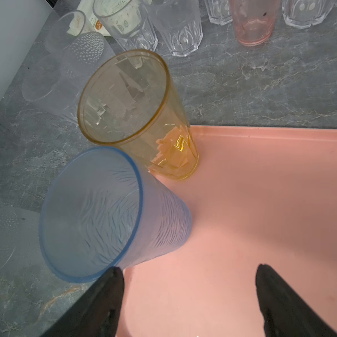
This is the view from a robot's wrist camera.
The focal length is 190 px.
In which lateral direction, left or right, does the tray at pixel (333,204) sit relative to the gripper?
My answer: right.

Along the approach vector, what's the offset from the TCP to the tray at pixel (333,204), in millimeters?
Estimated 101 millimeters.

